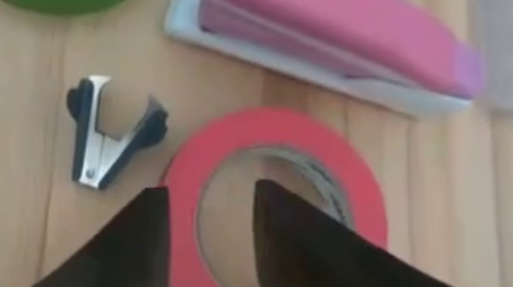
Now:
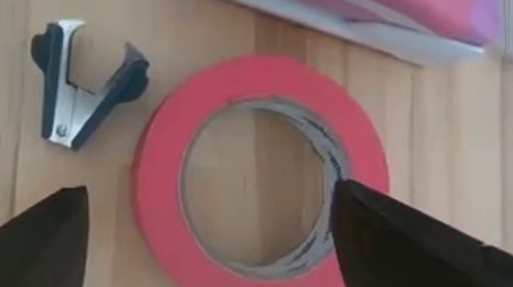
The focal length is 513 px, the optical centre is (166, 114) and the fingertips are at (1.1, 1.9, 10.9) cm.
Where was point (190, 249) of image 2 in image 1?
[204, 283]
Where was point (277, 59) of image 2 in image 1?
[282, 111]
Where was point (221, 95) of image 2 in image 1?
[233, 143]
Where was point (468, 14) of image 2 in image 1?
[453, 72]
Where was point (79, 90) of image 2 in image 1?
[106, 137]
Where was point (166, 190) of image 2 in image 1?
[182, 227]
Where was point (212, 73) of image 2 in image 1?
[224, 123]
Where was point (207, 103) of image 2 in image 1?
[220, 150]
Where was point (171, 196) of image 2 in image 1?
[188, 236]
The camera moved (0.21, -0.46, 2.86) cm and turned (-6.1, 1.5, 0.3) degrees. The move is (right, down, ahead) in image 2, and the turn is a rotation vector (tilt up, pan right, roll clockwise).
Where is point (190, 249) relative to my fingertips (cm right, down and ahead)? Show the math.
Same point in image 1: (204, 283)
Lens distortion: small
Corrected for the turn = (204, 283) rotated by (6.1, -1.5, -0.3) degrees = (190, 224)
Disparity in y = 224 - 249 = -25 px
Pixels from centre = 224 - 114 = 110 px
Depth = (focal length * move down - pixels from centre * move ahead) / disparity = (513 * (-0.46) - 110 * 2.86) / (-25) = (-235.98 - 314.6) / (-25) = -550.58 / (-25) = 22.0 cm
Right of the camera = (x - centre x) * depth / focal length = (190 - 166) * 22.0 / 513 = 1.0 cm
Down from the camera = (y - centre y) * depth / focal length = (249 - 114) * 22.0 / 513 = 5.8 cm
Offset = (right, down, depth) - fingertips = (1.0, 5.8, 22.0) - (1.1, 1.9, 10.9) = (-0.1, 3.9, 11.1) cm
Between the fingers? no
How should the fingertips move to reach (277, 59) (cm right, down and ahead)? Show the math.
Same point in image 1: (282, 111)
Lens distortion: small
Corrected for the turn = (282, 111) rotated by (6.1, -1.5, -0.3) degrees = (268, 56)
Disparity in x = 268 - 277 = -9 px, too small to triangulate
Estimated depth: about 23.0 cm
Right of the camera = (x - centre x) * depth / focal length = (277 - 166) * 23.0 / 513 = 5.0 cm
Down from the camera = (y - centre y) * depth / focal length = (59 - 114) * 23.0 / 513 = -2.5 cm
Offset = (right, down, depth) - fingertips = (5.0, -2.5, 23.0) - (1.1, 1.9, 10.9) = (3.9, -4.4, 12.1) cm
Between the fingers? no
